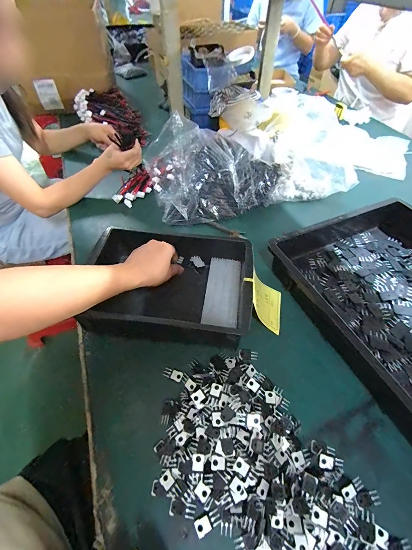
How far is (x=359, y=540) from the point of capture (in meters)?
0.299

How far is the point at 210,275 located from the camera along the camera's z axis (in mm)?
507

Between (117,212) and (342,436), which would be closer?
(342,436)

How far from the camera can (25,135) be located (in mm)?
766

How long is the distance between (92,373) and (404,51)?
160.8 cm

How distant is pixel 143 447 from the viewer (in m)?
0.358

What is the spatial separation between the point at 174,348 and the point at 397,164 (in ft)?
3.017

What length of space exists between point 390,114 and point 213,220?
118.1 centimetres

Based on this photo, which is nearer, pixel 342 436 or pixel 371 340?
pixel 342 436

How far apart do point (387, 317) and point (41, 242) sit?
93.5cm

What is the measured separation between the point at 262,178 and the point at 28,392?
0.723 m

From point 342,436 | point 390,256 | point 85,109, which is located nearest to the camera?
point 342,436

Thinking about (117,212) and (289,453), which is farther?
(117,212)

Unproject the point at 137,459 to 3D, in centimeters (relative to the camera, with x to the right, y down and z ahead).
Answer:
(-9.4, 25.3, 34.9)

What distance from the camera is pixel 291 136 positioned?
86.8cm

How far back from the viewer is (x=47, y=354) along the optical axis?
0.566 m

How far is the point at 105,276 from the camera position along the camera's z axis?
383 mm

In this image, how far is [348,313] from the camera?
0.472m

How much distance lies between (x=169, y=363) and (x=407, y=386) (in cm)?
37.5

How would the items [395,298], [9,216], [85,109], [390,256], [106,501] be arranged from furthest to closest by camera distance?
[85,109], [9,216], [390,256], [395,298], [106,501]

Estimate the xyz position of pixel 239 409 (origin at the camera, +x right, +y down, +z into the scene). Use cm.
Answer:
(4.6, 18.5, 35.2)

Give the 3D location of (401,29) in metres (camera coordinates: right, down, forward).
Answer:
(0.787, -0.985, 1.026)

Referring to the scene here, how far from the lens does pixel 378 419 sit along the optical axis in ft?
1.230
